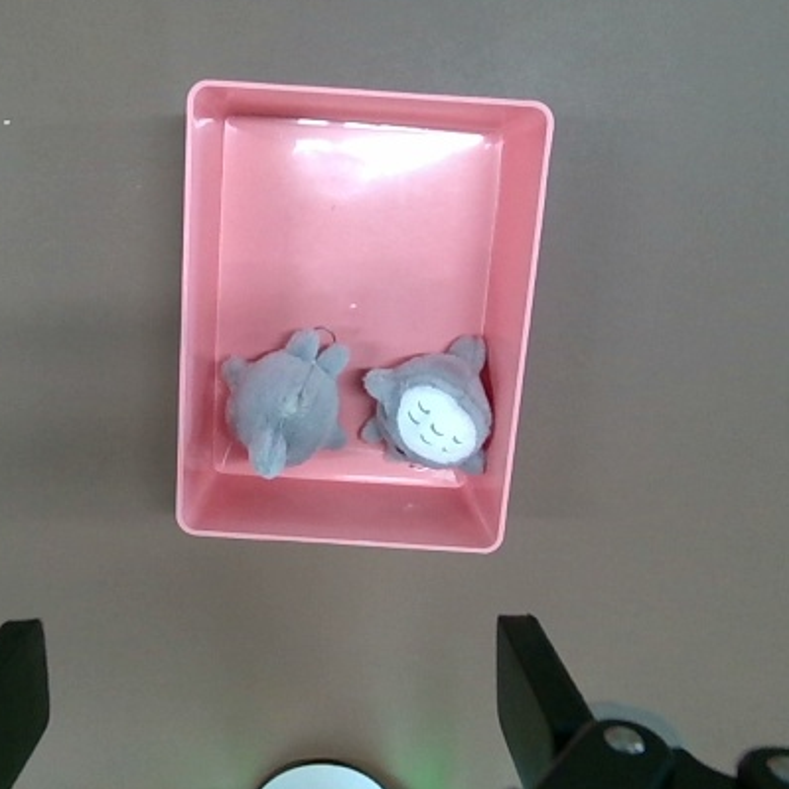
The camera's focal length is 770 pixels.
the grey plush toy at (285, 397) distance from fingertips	41 cm
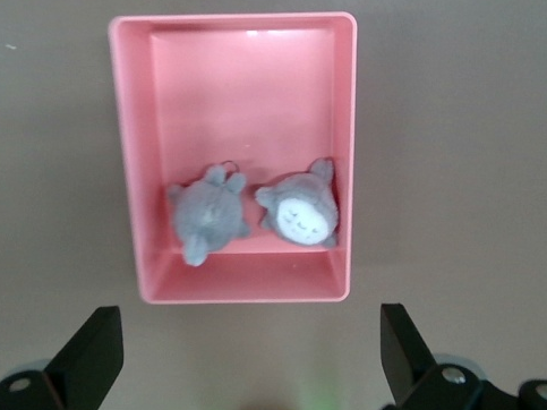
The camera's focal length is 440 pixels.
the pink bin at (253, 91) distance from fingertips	40 cm
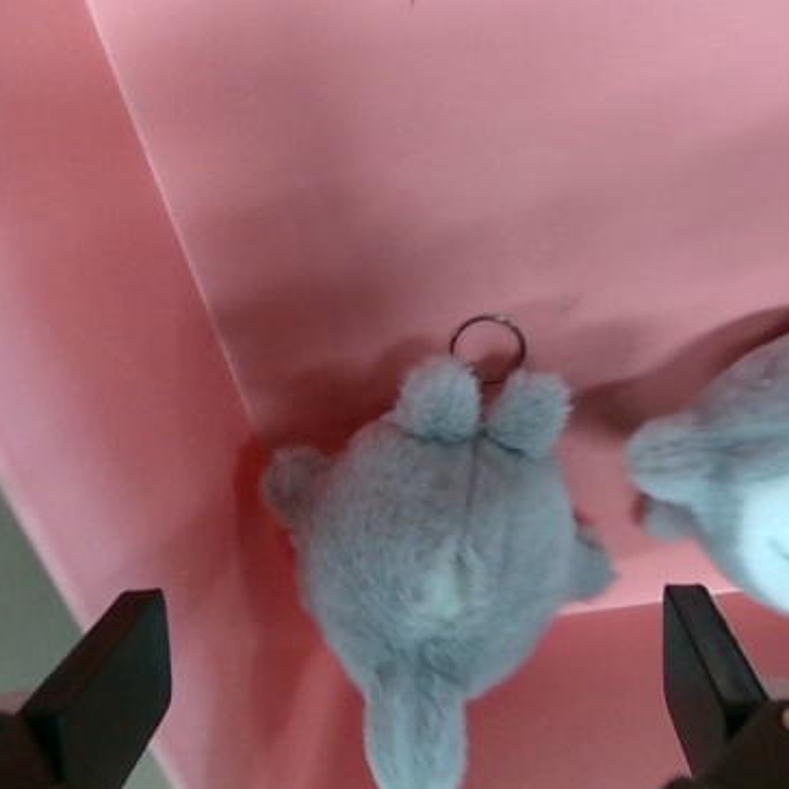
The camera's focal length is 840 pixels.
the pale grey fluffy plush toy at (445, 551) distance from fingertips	6 cm
